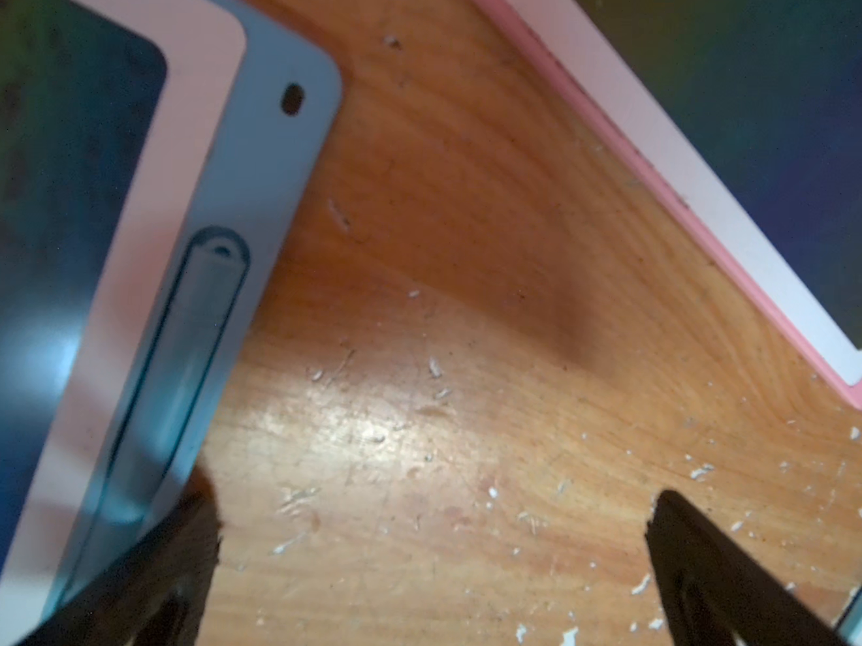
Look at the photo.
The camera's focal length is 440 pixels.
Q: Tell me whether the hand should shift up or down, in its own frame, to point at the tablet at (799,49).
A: up
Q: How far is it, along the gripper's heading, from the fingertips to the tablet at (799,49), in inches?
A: 1.9 inches
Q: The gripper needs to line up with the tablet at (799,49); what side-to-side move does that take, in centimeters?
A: 8.5 centimeters to the right
